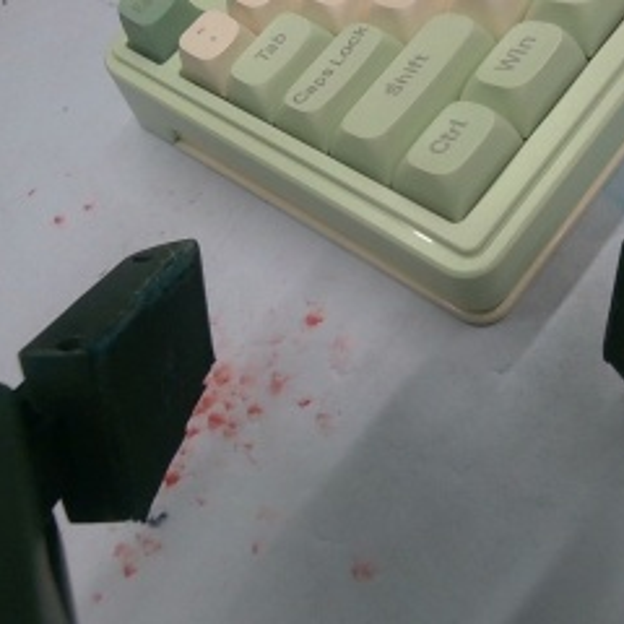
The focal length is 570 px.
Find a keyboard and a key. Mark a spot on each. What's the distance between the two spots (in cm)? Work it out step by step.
Keyboard: pixel (430, 123), depth ≈ 12.0 cm
Key: pixel (534, 63), depth ≈ 11.2 cm
Gap across the image ≈ 2.2 cm
Depth gap = 12.0 − 11.2 = 0.8 cm
Distance = √(gap across the image² + depth gap²) = √(2.2² + 0.8²) = 2.3 cm
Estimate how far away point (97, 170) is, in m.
0.19
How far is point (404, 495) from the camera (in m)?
0.11
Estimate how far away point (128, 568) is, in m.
0.13
